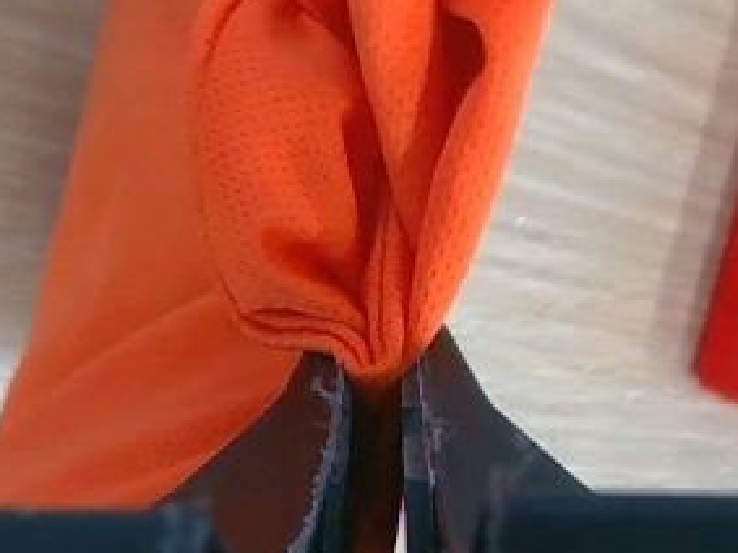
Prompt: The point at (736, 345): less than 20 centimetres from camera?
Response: No

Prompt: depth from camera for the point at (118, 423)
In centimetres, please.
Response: 16.5 centimetres

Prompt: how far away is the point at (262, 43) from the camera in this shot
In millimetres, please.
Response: 132 millimetres

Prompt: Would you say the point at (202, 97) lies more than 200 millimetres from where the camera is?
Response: No

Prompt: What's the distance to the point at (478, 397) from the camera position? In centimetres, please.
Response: 10.8 centimetres

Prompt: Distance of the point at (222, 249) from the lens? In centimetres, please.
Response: 13.0 centimetres

